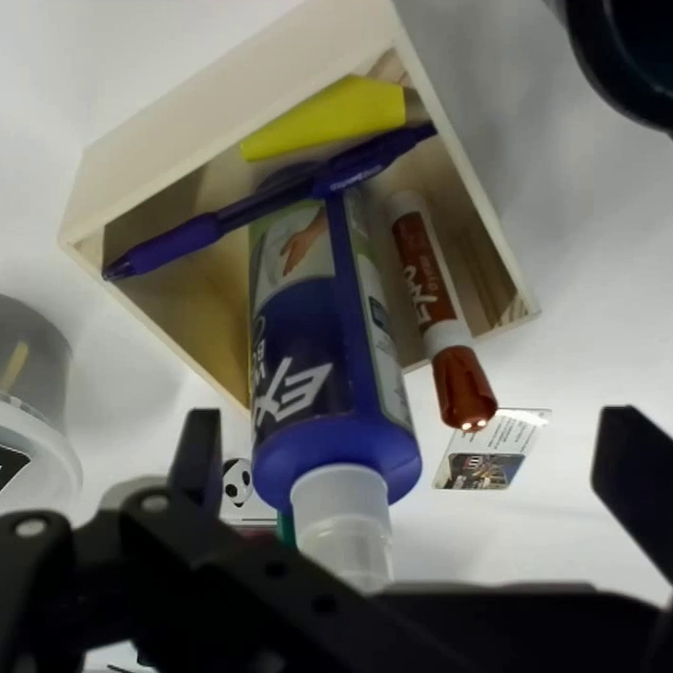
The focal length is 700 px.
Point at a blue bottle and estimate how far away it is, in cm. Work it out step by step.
Position in the image: (335, 445)
Edge pixels: (251, 413), (401, 380)
Size in pixels = √((401 − 251)² + (413 − 380)²) = 154 px
Actual size ≈ 4.7 cm
Distance from the camera = focal length × actual size / size in pixels = 700 × 4.7 / 154 = 21.4 cm
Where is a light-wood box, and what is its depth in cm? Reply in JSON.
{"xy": [165, 171], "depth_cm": 22.1}
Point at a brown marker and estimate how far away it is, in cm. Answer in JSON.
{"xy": [466, 395], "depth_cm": 22.4}
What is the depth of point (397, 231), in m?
0.284
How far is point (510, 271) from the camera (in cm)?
25.7
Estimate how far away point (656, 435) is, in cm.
13.8
